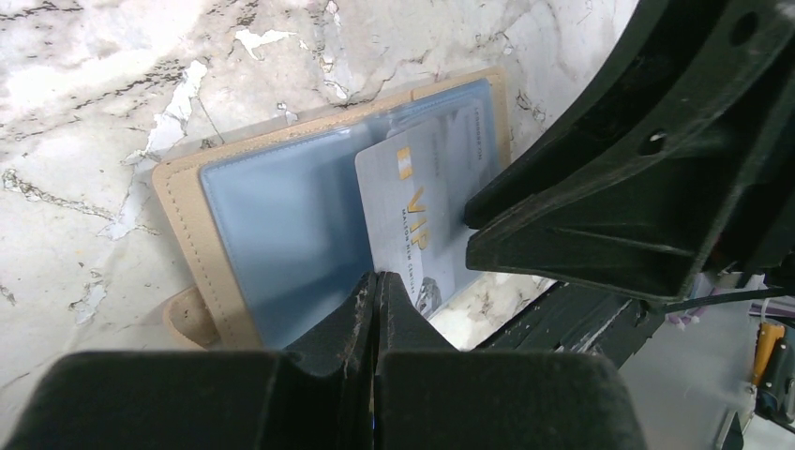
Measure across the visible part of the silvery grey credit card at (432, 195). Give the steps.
Real size ≈ 8.4 cm
Edges: (419, 124), (452, 296)
Size in the image = sqrt((452 - 419)^2 + (296 - 124)^2) = 175 px
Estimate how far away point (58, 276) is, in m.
0.114
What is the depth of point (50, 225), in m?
0.112
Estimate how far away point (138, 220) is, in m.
0.124
